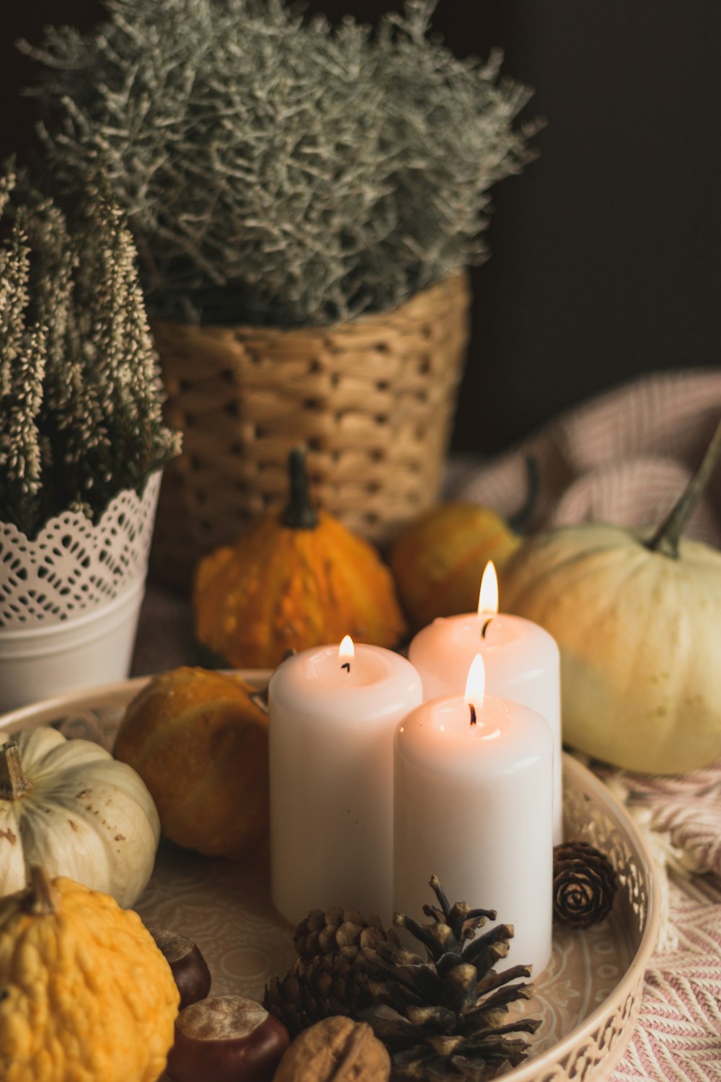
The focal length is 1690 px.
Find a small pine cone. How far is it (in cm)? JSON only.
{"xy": [342, 936], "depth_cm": 59.3}
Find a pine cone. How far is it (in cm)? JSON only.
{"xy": [328, 969], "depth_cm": 58.6}
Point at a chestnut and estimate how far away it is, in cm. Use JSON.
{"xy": [184, 965], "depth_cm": 59.6}
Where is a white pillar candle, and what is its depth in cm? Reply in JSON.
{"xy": [478, 813], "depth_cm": 58.7}
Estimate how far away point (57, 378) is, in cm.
71.4
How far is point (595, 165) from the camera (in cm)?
106.1
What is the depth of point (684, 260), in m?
1.07
